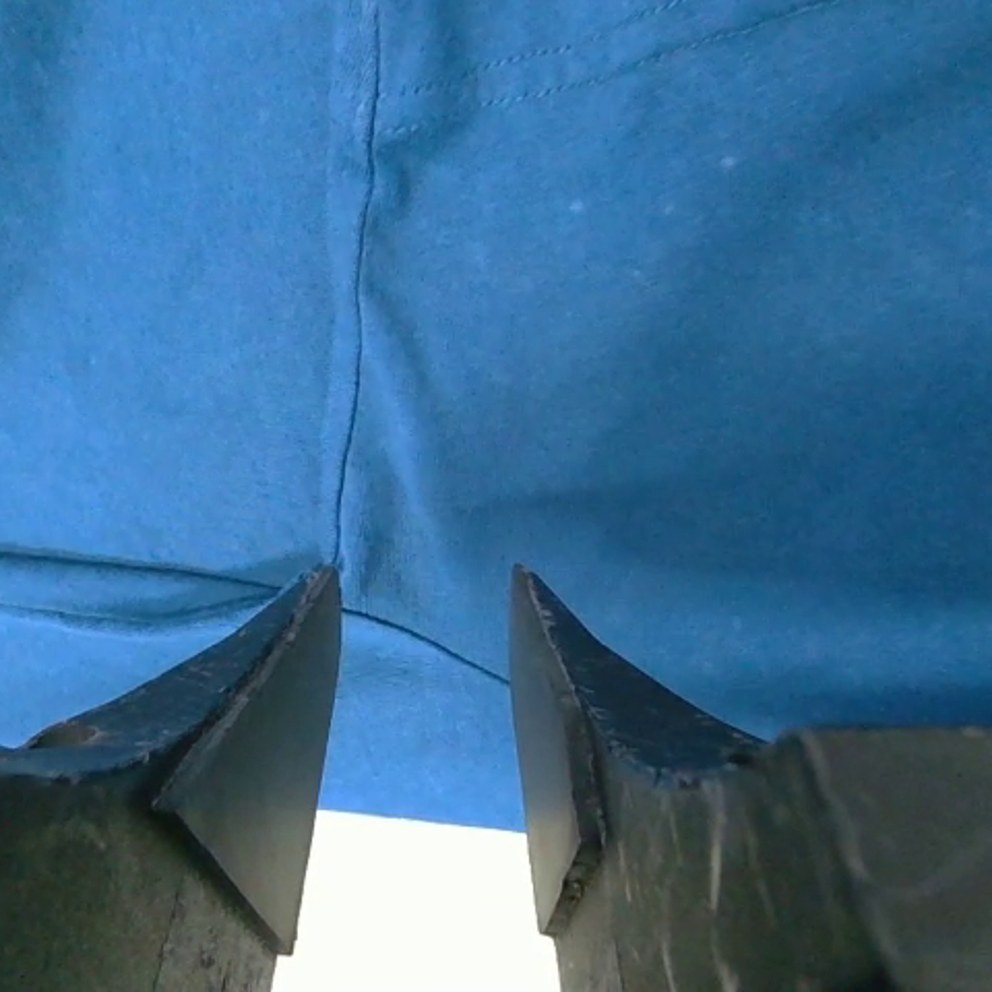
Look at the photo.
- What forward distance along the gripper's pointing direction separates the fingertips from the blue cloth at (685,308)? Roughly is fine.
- About 0.04 m along the axis.
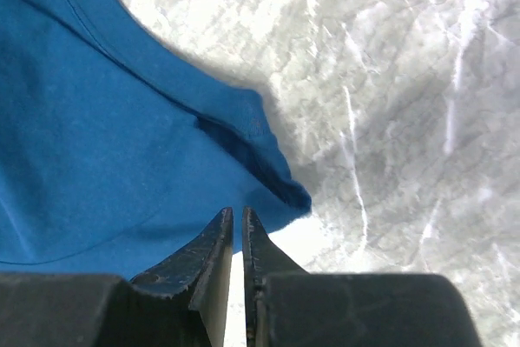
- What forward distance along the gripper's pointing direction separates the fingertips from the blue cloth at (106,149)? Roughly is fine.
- About 0.06 m along the axis.
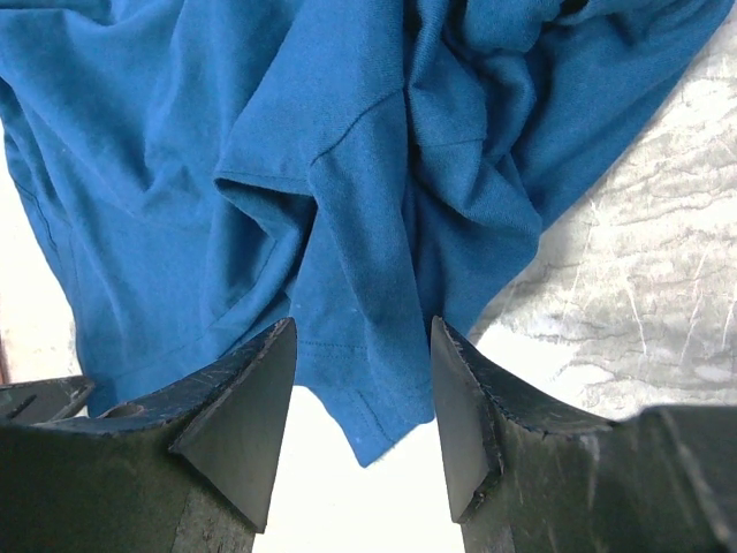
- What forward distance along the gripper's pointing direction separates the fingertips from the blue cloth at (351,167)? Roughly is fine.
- About 0.04 m along the axis.
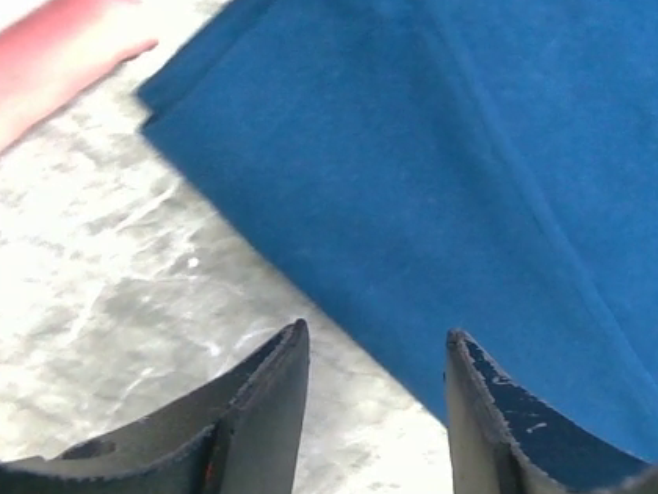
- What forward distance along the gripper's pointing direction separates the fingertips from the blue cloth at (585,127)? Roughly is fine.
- About 0.12 m along the axis.
